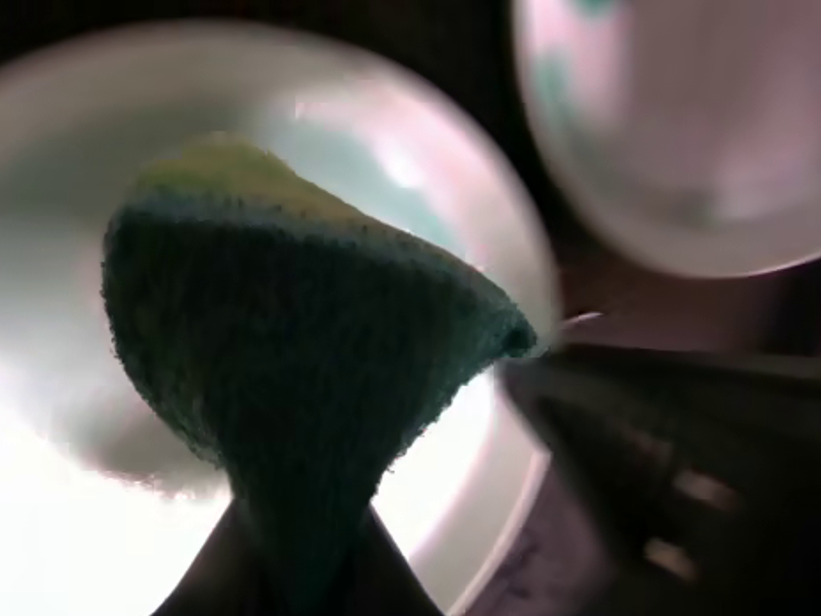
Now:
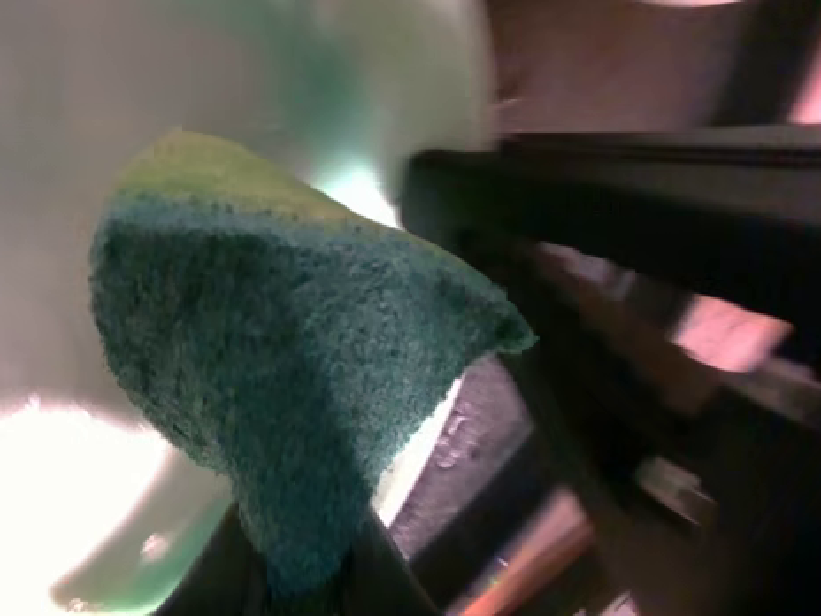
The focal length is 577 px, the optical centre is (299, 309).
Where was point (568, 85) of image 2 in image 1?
[617, 297]
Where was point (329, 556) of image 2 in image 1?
on the gripper
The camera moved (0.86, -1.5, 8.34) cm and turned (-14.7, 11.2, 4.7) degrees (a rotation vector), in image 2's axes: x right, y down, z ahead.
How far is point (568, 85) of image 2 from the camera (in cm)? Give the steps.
Match in image 1: (617, 297)
Lens distortion: small
With the camera's turn undone = (617, 297) rotated by (14.7, -11.2, -4.7) degrees = (485, 131)
Disparity in x = 485 - 568 = -83 px
Pixels from centre = 485 - 299 = 186 px
Depth = (focal length * move right - pixels from centre * move ahead) / disparity = (577 * 0.86 - 186 * 8.34) / (-83) = (496.22 - 1551.24) / (-83) = -1055.02 / (-83) = 12.7 cm
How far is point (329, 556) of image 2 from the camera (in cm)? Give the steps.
Match in image 1: it moves with the camera, so can't triangulate
Estimated depth ≈ 7.4 cm
